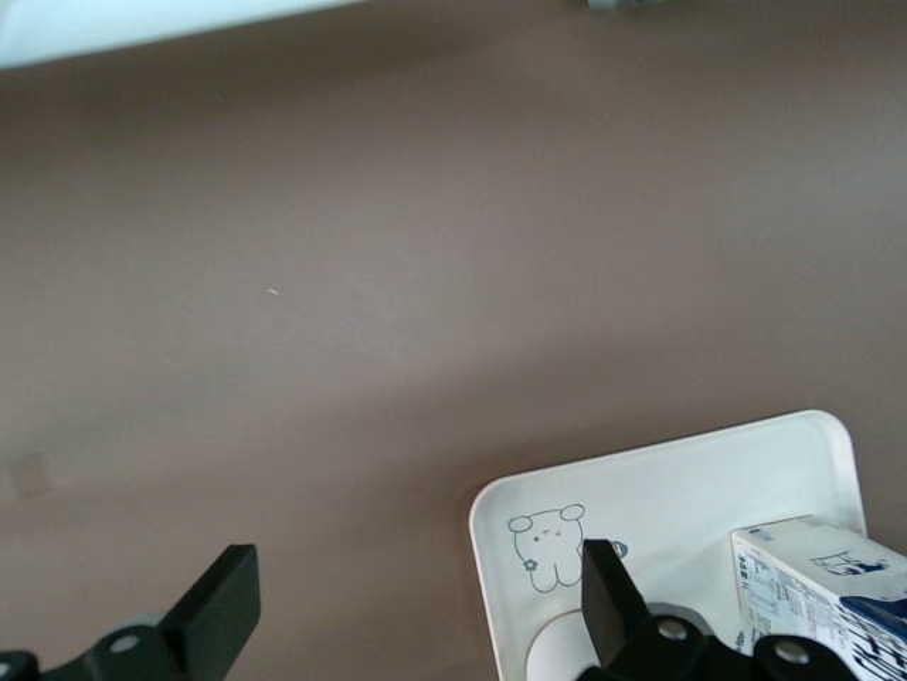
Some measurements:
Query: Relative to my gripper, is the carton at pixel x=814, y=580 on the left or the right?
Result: right
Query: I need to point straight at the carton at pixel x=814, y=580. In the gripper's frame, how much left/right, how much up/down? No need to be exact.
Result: Move the gripper 24 cm right and 11 cm down.
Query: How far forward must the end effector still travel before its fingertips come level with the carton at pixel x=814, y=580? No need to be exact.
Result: About 18 cm, forward only.
